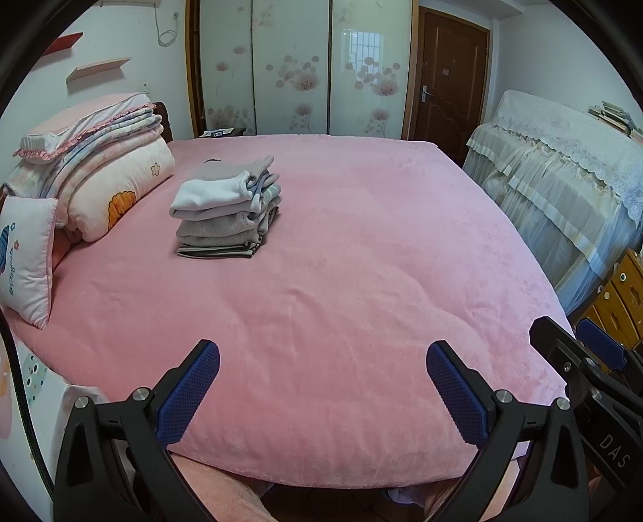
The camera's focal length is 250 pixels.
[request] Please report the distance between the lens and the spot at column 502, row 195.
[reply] ~48.7 in
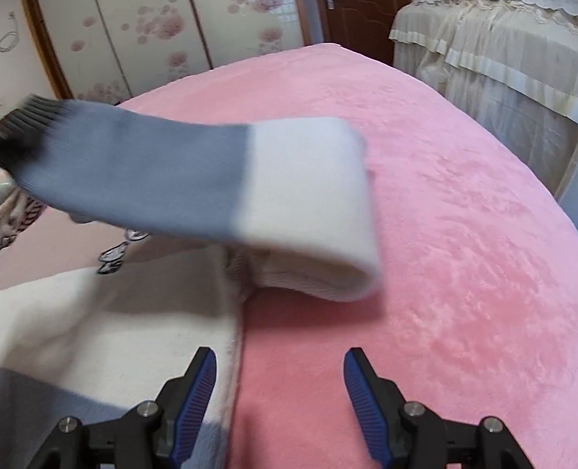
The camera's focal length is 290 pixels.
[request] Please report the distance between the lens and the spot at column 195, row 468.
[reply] ~4.1 in
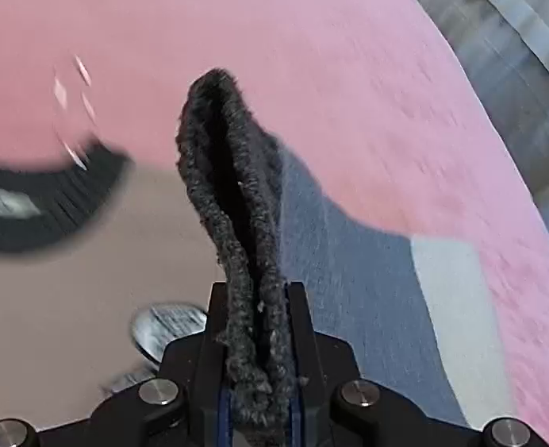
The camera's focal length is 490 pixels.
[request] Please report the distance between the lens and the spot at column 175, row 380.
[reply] ~3.2 in
